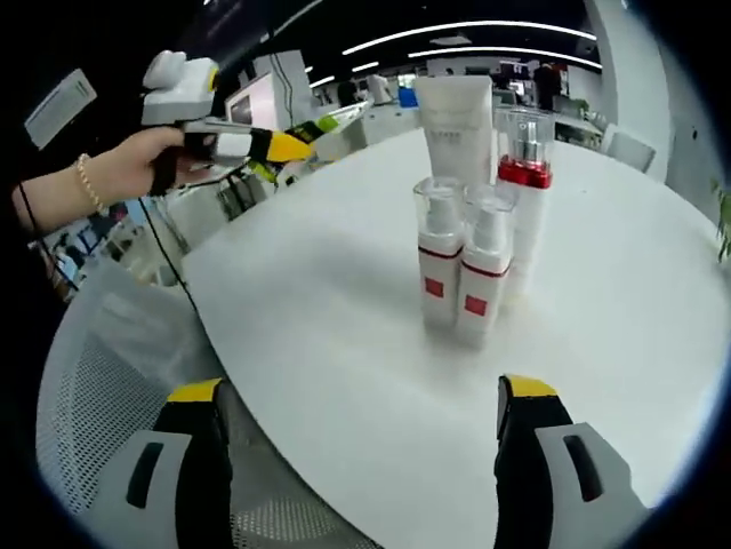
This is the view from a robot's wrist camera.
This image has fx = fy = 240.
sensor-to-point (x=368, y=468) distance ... 12.6 cm
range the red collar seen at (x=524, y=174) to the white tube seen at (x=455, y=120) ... 6.1 cm
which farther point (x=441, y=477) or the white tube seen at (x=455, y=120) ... the white tube seen at (x=455, y=120)
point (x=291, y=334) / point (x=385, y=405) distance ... 12.2 cm
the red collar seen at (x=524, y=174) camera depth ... 11.5 cm
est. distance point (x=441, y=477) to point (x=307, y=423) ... 10.8 cm
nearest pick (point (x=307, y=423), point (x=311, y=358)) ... point (x=307, y=423)
